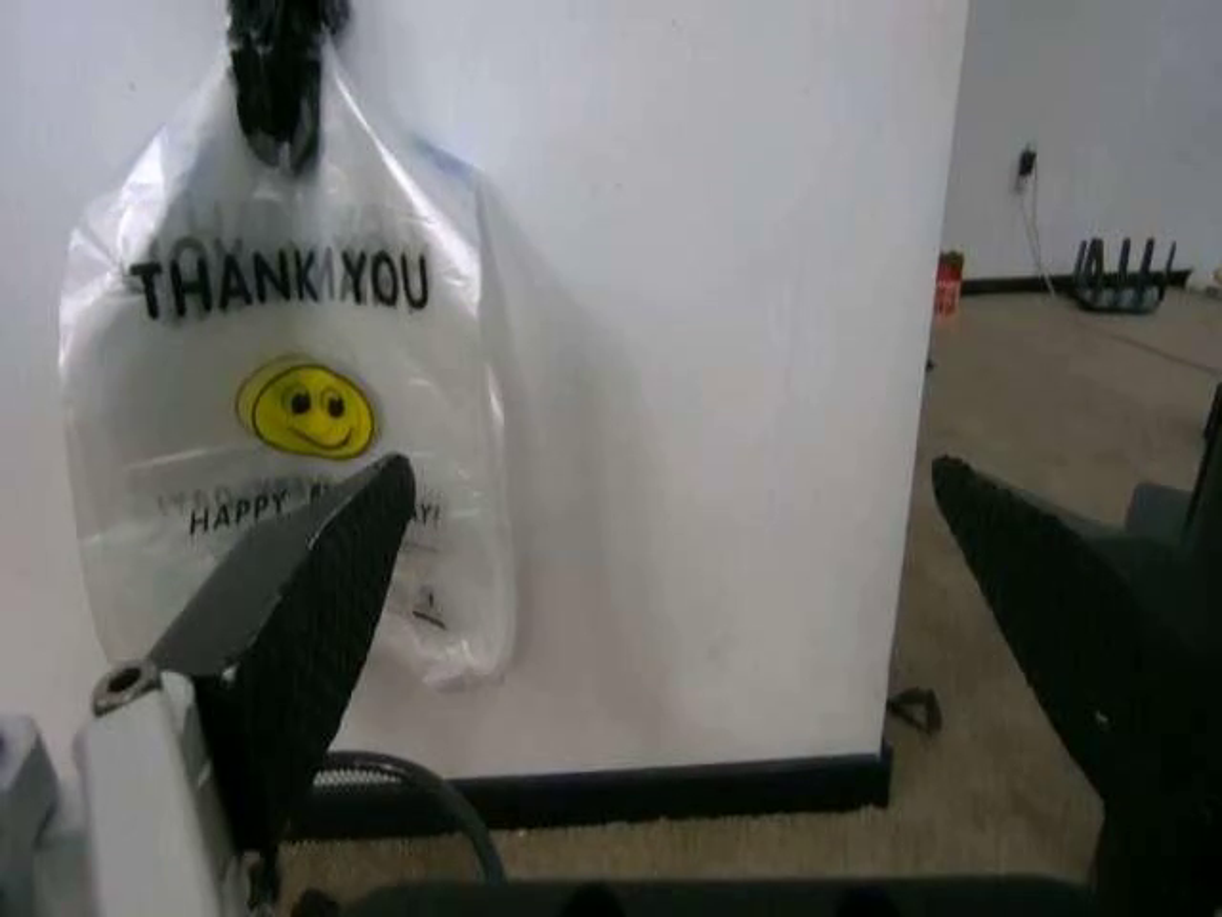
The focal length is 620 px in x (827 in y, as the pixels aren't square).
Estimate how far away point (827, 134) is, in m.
0.480
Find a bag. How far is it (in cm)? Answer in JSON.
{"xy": [287, 383], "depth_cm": 49.7}
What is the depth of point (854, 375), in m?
0.533
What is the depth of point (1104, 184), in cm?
247.7
